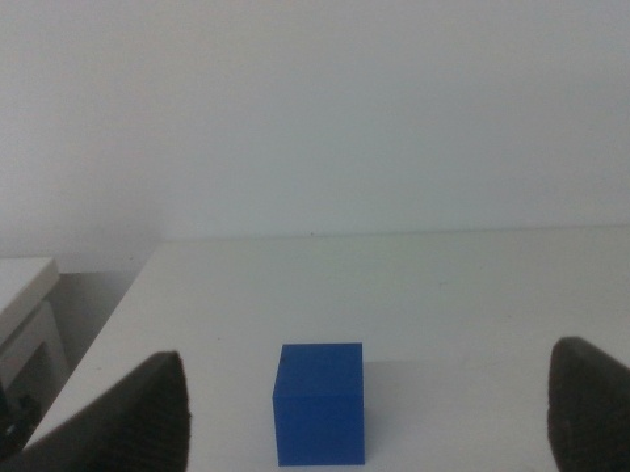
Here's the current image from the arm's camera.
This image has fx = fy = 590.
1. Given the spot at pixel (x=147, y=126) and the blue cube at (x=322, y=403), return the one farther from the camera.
The spot at pixel (x=147, y=126) is deeper.
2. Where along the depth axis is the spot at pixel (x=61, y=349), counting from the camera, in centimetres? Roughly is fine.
67 cm from the camera.
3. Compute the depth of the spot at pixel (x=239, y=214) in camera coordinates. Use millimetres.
About 642 mm.
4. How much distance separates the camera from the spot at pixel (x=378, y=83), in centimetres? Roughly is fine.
Maybe 58 cm.
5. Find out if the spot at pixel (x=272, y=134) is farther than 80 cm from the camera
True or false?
false
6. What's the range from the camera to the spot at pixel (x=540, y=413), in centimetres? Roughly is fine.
About 38 cm from the camera.
